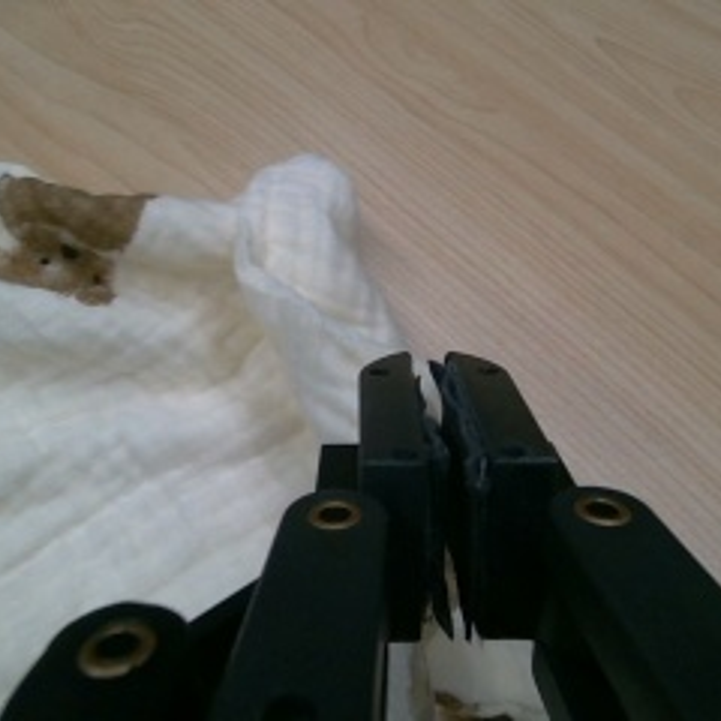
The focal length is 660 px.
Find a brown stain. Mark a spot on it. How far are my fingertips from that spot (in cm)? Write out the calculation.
Where the fingertips would meet: pixel (423, 398), depth ≈ 11.2 cm
Brown stain: pixel (73, 226), depth ≈ 18.0 cm
Forward = object depth - fingertip depth = 18.0 - 11.2 = 6.8 cm
Right of the fingertips ≈ -9.1 cm
Down from the fingertips ≈ -4.3 cm
Straight-line distance = √(forward² + right² + down²) = √(6.8² + (-9.1)² + (-4.3)²) = 12.1 cm
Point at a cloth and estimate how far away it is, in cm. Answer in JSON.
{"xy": [70, 377], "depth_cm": 16.8}
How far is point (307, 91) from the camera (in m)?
0.238
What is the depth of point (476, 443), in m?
0.079
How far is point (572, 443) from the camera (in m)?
0.164
